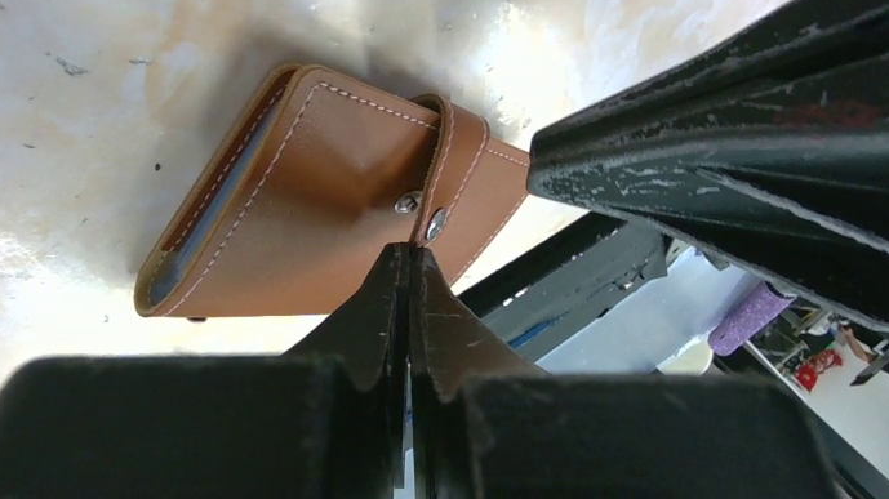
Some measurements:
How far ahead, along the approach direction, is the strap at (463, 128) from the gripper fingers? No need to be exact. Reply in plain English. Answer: 23 millimetres in the pointing direction.
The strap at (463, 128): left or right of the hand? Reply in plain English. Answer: The answer is right.
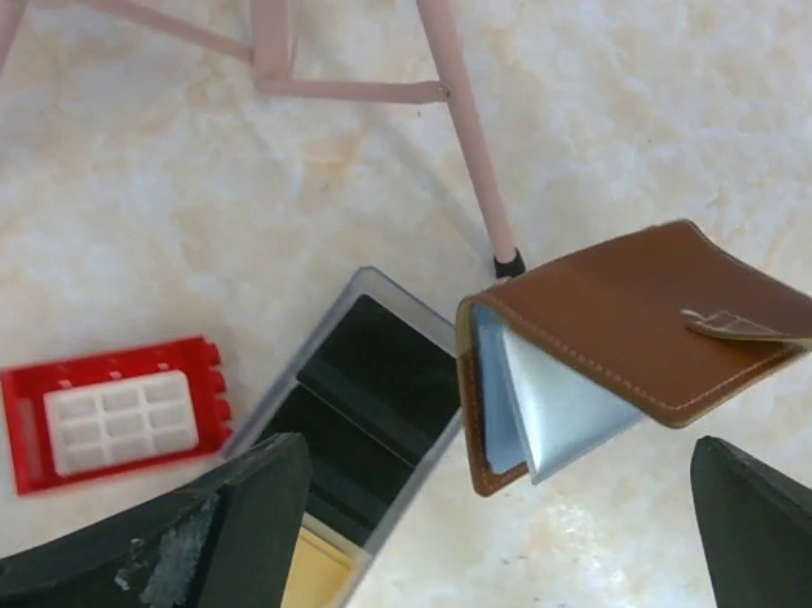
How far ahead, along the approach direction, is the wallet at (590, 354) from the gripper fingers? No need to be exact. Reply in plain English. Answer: 35 millimetres in the pointing direction.
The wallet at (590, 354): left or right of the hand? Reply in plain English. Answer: The answer is right.
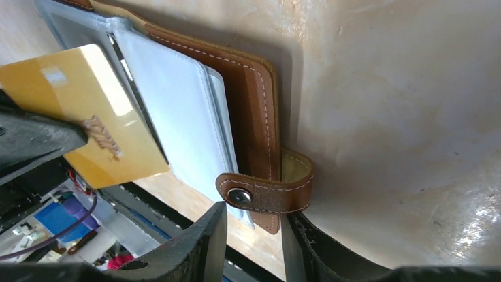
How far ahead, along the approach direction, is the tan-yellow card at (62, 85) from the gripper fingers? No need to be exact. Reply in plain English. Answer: 42 millimetres in the pointing direction.
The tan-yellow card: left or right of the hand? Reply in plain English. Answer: The answer is left.
